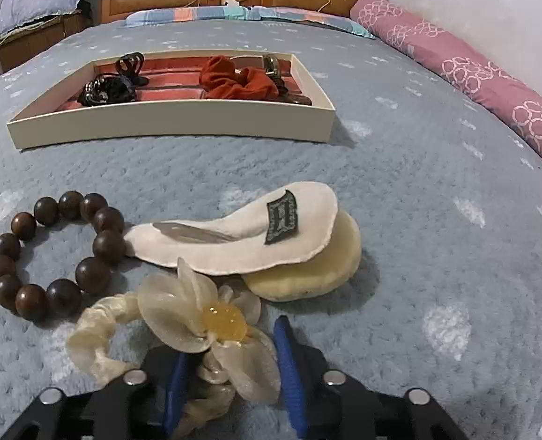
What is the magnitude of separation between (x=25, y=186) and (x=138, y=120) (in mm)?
115

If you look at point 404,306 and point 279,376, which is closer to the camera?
point 279,376

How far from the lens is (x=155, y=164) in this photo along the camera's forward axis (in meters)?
0.207

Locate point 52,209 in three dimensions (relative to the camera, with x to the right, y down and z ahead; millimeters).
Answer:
(-139, -10, 147)

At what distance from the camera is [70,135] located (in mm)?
219

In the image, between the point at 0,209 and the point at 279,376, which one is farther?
the point at 0,209

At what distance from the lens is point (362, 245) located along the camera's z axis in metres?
0.172

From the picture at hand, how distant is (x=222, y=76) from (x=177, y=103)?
8.3cm

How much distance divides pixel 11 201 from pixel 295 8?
1.831m

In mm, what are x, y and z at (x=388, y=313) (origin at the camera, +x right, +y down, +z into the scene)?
(63, 47, 137)

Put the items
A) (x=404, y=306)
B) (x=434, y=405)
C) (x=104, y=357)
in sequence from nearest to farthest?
(x=434, y=405)
(x=104, y=357)
(x=404, y=306)

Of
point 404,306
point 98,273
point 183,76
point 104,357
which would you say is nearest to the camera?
point 104,357

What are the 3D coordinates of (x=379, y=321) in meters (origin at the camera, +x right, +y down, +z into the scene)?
(0.056, 0.050, 0.133)

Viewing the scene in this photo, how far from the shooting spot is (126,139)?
0.230 m

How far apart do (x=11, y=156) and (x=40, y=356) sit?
0.807ft

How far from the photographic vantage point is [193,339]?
8.9cm

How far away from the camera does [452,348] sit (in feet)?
0.396

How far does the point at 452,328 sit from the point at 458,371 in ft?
0.086

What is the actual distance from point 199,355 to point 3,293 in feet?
0.370

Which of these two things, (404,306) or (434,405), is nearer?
(434,405)

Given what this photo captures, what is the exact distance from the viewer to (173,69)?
39.3 centimetres

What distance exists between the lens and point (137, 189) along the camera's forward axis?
184mm

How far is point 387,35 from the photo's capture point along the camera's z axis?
1121 millimetres
